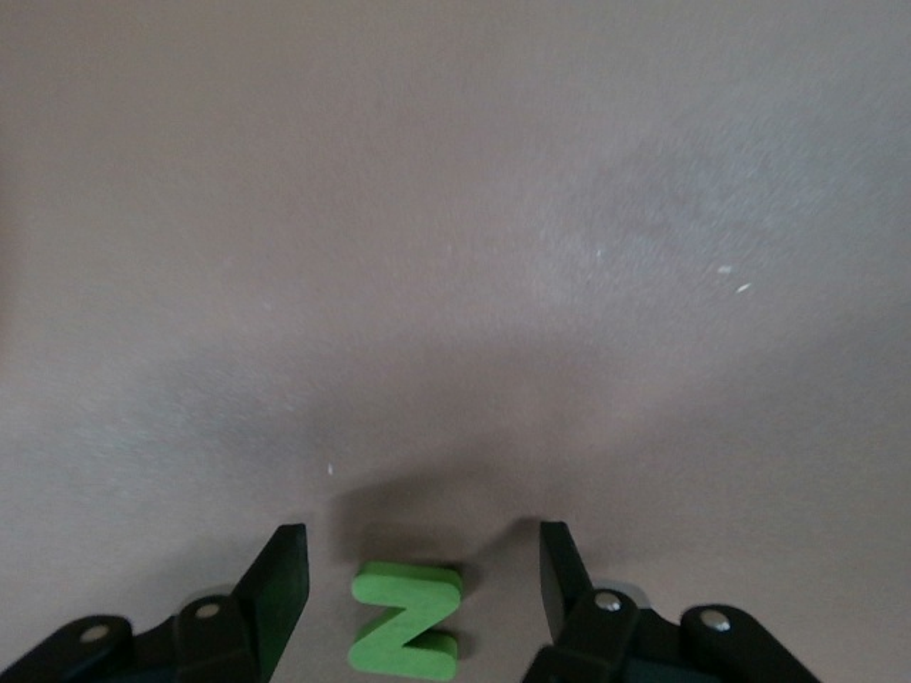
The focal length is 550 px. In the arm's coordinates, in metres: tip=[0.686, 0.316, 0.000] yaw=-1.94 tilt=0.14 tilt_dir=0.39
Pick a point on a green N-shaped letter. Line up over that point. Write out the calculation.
Green N-shaped letter: pixel (407, 636)
Where the gripper would land: (423, 541)
Gap right in the image ≈ -0.004 m
Gap up in the image ≈ -0.026 m
Image right, in the arm's axes = (cos(yaw), sin(yaw)) = (cos(-1.94), sin(-1.94)) = (-0.361, -0.933)
Image up, in the arm's axes = (-sin(yaw), cos(yaw)) = (0.933, -0.361)
Move = gap right × image right + gap up × image up = -0.004 × (-0.361, -0.933) + (-0.026) × (0.933, -0.361) = (-0.023, 0.013) m
Goal = tip + move = (0.686, 0.316) + (-0.023, 0.013) = (0.663, 0.329) m
Distance to move = √((-0.023)² + 0.013²) = 0.026 m
Lined up before the move (within 0.02 m)? 0.026 ≥ 0.02, so no
